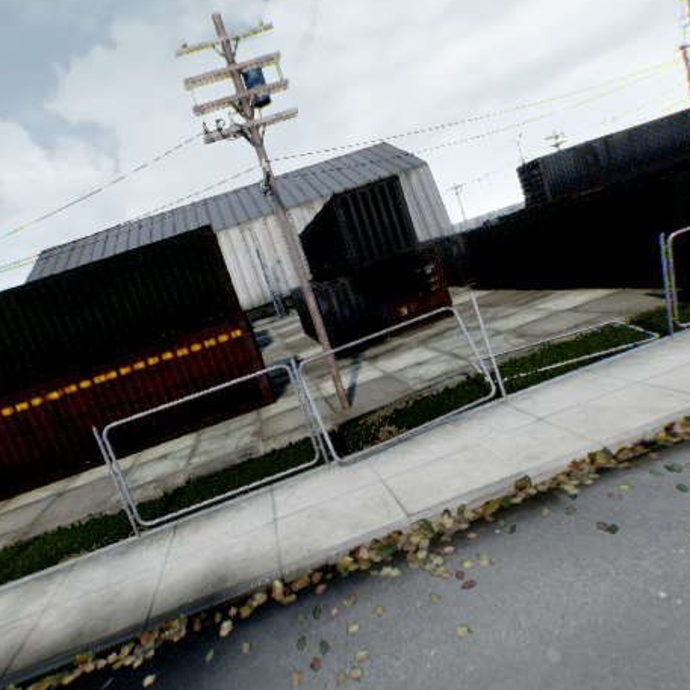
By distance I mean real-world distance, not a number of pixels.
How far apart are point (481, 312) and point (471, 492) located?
44.3 feet

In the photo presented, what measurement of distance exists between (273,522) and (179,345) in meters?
8.61

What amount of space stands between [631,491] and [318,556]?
4045 millimetres

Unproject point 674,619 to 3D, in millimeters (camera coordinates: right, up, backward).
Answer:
(2818, -2366, -4428)

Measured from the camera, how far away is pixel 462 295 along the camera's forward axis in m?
25.6

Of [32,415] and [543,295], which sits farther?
[543,295]

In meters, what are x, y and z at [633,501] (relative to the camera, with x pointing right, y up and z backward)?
(3.43, -1.87, -6.11)

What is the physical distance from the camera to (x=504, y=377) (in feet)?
36.3

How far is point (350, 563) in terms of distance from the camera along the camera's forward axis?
6.47 m

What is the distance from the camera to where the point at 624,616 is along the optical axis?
4593 mm

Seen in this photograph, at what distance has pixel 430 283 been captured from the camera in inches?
802

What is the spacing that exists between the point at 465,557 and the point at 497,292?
18.6 metres

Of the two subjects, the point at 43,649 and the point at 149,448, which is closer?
the point at 43,649

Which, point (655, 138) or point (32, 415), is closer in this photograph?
point (32, 415)

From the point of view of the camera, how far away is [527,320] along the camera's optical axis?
15930 mm

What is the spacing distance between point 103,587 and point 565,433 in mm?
7610

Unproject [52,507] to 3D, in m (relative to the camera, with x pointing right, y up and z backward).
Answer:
(-7.66, -4.23, -12.13)

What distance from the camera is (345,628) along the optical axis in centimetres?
539

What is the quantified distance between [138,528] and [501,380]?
8.29 m

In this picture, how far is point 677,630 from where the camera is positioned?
433cm

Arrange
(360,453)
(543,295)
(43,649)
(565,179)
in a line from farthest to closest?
1. (565,179)
2. (543,295)
3. (360,453)
4. (43,649)

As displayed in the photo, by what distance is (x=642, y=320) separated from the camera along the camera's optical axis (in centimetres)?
1217

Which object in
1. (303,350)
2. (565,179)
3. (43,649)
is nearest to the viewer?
(43,649)
